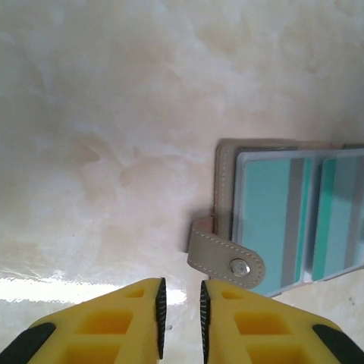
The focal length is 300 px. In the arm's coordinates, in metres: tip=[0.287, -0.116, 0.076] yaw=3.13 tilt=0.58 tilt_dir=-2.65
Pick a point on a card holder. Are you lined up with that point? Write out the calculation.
Card holder: at (226, 163)
Where the gripper would land: (121, 233)
Gap right in the picture ≈ 0.058 m
Gap up in the picture ≈ 0.033 m
Picture right, in the arm's axes = (cos(yaw), sin(yaw)) = (cos(3.13), sin(3.13)) = (-1.000, 0.012)
Picture up, in the arm's axes = (-sin(yaw), cos(yaw)) = (-0.012, -1.000)
Move = gap right × picture right + gap up × picture up = 0.058 × (-1.000, 0.012) + 0.033 × (-0.012, -1.000) = (-0.058, -0.032) m
Target = tip + move = (0.287, -0.116) + (-0.058, -0.032) = (0.229, -0.148) m
Distance to move = √((-0.058)² + (-0.032)²) = 0.066 m
Lined up (within 0.02 m)? 0.066 ≥ 0.02, so no
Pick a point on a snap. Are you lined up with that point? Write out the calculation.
Snap: at (241, 266)
Where the gripper would land: (121, 233)
Gap right in the picture ≈ 0.051 m
Gap up in the picture ≈ -0.016 m
Picture right, in the arm's axes = (cos(yaw), sin(yaw)) = (cos(3.13), sin(3.13)) = (-1.000, 0.012)
Picture up, in the arm's axes = (-sin(yaw), cos(yaw)) = (-0.012, -1.000)
Move = gap right × picture right + gap up × picture up = 0.051 × (-1.000, 0.012) + (-0.016) × (-0.012, -1.000) = (-0.051, 0.017) m
Target = tip + move = (0.287, -0.116) + (-0.051, 0.017) = (0.236, -0.099) m
Distance to move = √((-0.051)² + 0.017²) = 0.054 m
Lined up (within 0.02 m)? 0.054 ≥ 0.02, so no
